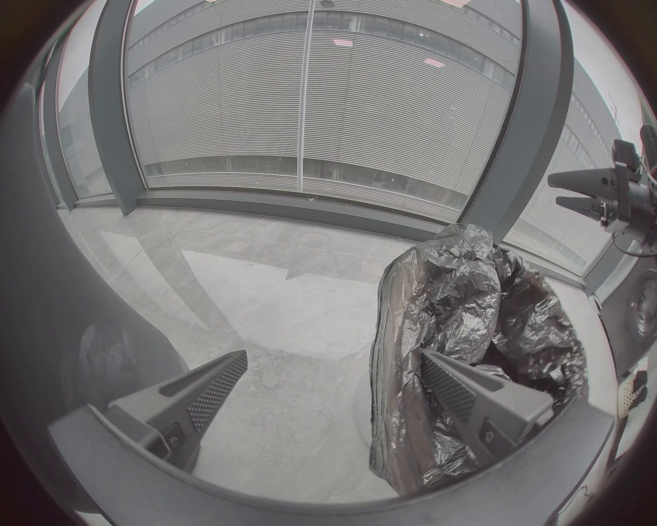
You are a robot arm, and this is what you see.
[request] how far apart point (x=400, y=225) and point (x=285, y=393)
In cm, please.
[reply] 51.6 cm
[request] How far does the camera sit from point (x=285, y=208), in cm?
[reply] 52.7 cm
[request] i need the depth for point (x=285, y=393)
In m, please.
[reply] 0.239 m
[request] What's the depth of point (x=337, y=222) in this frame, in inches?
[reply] 21.2 in
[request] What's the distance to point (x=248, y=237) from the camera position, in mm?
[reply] 472 mm
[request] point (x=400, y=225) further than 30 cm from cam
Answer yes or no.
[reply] yes
